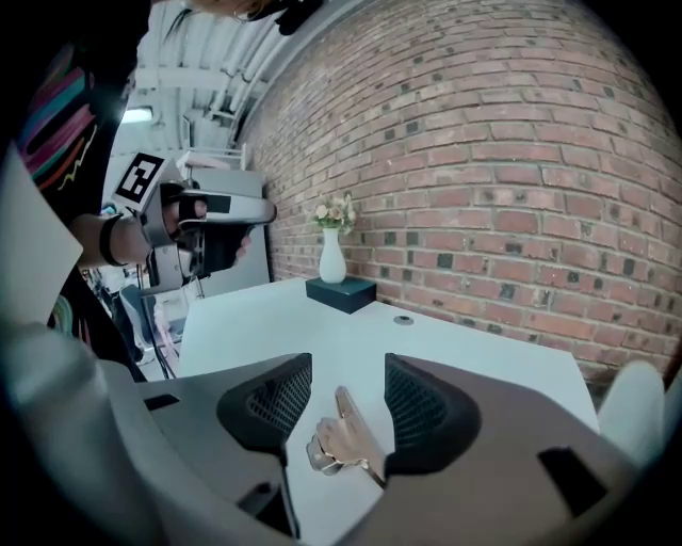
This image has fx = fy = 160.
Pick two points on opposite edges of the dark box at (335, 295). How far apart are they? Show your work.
Real span: about 27.7 cm
Opposite edges: (307, 295), (375, 295)
Span in pixels = 375 - 307 = 68 px
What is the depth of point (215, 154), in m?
1.144
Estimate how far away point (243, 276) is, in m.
1.107
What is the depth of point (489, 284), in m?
0.345
